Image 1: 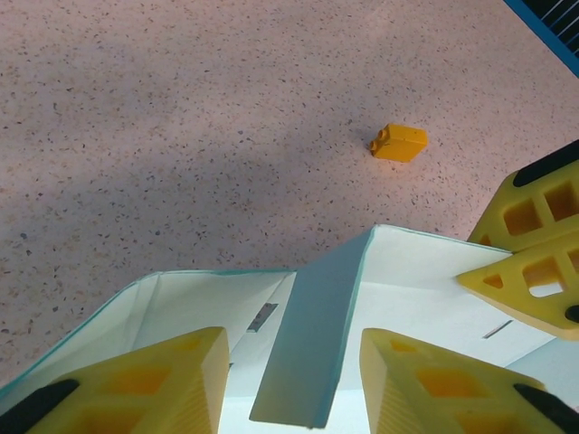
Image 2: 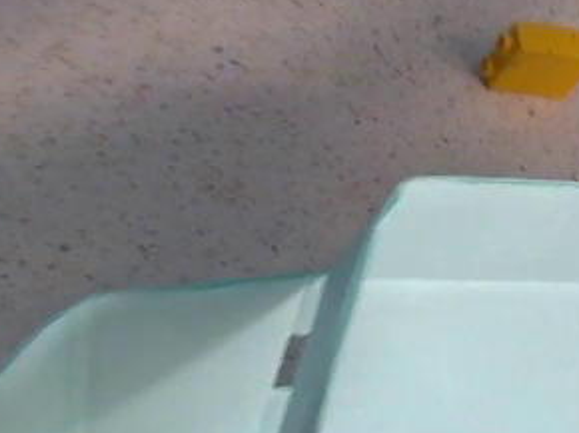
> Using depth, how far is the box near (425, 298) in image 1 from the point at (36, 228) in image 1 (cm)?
23.3 cm
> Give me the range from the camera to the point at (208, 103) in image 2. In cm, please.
31.7 cm
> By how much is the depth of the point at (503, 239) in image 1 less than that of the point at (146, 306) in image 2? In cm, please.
2.2 cm
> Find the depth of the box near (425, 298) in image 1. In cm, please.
13.9 cm
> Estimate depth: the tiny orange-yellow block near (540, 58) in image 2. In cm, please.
33.6 cm
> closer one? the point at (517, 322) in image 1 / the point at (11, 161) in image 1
the point at (517, 322) in image 1
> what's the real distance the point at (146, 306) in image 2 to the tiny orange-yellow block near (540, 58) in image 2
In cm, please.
25.3 cm
